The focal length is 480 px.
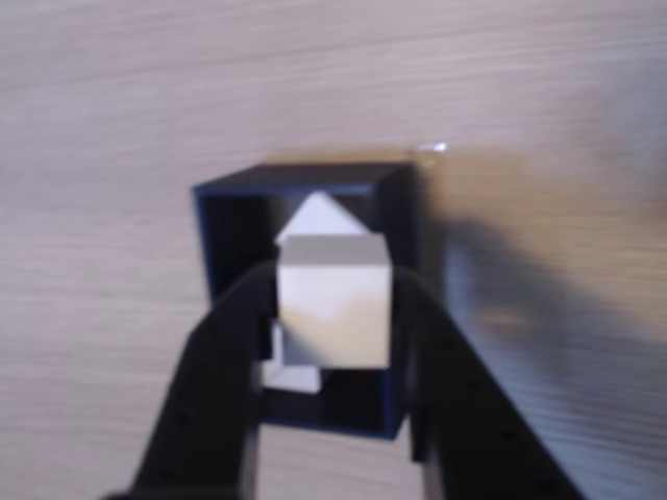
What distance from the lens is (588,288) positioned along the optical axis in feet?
0.491

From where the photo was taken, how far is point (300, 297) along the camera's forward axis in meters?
0.114

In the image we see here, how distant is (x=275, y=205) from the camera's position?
0.183 meters

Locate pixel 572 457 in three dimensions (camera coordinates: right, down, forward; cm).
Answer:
(10.4, 9.3, 15.8)

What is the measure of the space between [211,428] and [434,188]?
0.119 m

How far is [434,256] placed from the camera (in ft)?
0.552

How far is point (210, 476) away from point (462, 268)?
125 mm

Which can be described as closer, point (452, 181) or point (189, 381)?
point (189, 381)

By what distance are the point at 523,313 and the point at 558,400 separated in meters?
0.041

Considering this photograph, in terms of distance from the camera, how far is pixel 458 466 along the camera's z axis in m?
0.065

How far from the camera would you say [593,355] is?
152 millimetres

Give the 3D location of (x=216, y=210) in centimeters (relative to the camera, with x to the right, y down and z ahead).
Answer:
(-3.6, -0.9, 15.6)

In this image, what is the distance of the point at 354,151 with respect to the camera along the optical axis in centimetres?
17.1

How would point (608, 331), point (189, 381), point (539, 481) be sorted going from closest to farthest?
1. point (539, 481)
2. point (189, 381)
3. point (608, 331)

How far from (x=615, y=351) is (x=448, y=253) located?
7.8cm

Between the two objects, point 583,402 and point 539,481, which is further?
point 583,402

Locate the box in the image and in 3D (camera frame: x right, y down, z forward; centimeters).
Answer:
[224,223], at (-3.4, -0.4, 15.9)

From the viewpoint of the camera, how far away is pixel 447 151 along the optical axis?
0.161 m

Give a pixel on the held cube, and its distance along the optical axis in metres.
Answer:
(334,313), 0.115 metres
